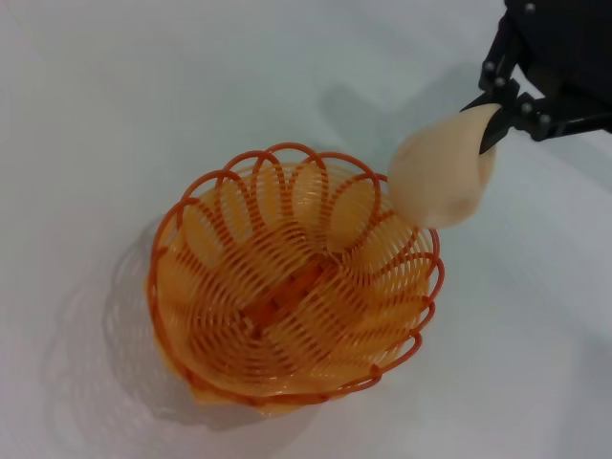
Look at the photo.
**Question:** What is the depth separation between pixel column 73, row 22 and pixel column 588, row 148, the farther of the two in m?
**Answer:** About 0.191 m

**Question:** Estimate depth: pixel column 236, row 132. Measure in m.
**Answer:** About 0.373 m

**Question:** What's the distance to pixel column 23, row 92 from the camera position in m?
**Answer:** About 0.323 m

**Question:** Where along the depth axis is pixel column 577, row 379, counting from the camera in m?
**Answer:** About 0.373 m

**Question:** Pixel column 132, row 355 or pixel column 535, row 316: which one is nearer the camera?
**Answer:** Pixel column 132, row 355

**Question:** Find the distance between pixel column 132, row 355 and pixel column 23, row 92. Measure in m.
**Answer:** About 0.164 m

